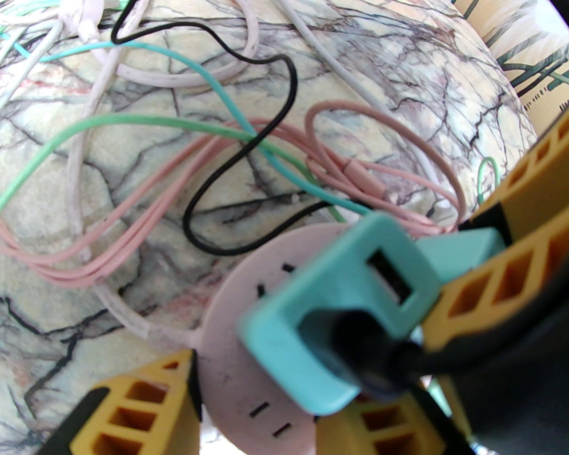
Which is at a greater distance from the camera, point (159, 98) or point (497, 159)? point (497, 159)
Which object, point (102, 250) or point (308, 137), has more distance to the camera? point (308, 137)
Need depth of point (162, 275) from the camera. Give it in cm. roughly 11.5 cm
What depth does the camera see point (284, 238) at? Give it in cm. roughly 10.0 cm
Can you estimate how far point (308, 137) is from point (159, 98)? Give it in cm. roughly 7.7 cm
